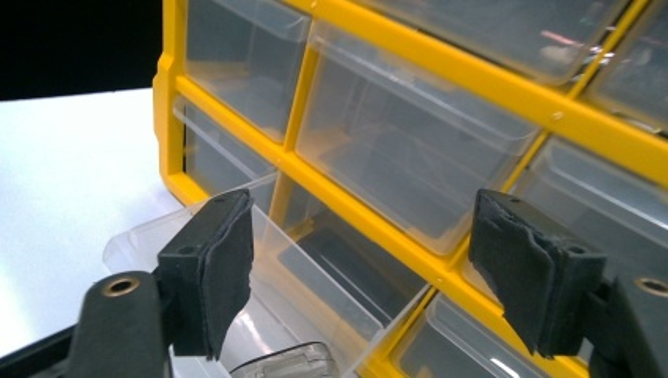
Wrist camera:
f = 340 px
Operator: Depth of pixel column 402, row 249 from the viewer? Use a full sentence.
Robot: Relative to the camera, pixel column 402, row 249 sits at a depth of 7.3 inches.
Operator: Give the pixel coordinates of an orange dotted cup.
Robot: This photo doesn't show any orange dotted cup.
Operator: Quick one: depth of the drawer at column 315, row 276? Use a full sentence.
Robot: The distance between the camera and the drawer at column 315, row 276 comes out to 7.4 inches.
